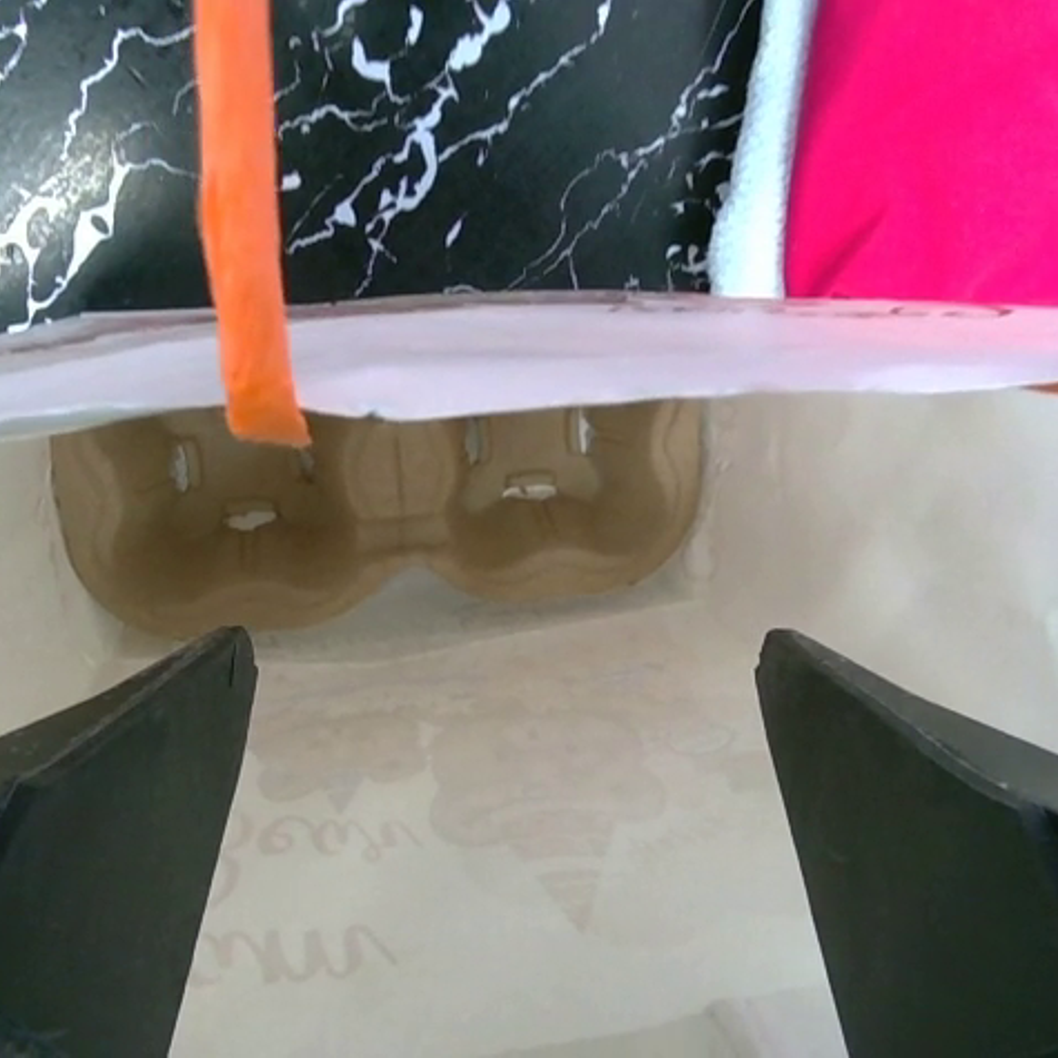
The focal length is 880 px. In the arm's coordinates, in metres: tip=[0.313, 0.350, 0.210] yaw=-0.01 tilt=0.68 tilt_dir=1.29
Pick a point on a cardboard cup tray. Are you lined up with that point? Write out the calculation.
Cardboard cup tray: at (384, 513)
Where the gripper would land if lowered straight down: (412, 493)
Error right in the image ≈ -0.010 m
Error up in the image ≈ -0.006 m
Image right, in the arm's axes = (cos(yaw), sin(yaw)) = (cos(-0.01), sin(-0.01)) = (1.000, -0.010)
Image up, in the arm's axes = (-sin(yaw), cos(yaw)) = (0.010, 1.000)
Move = error right × image right + error up × image up = -0.010 × (1.000, -0.010) + (-0.006) × (0.010, 1.000) = (-0.010, -0.006) m
New position = tip + move = (0.313, 0.350) + (-0.010, -0.006) = (0.303, 0.344) m
Length of the move = √((-0.010)² + (-0.006)²) = 0.012 m
Lined up (within 0.02 m)? 0.012 < 0.02, so yes
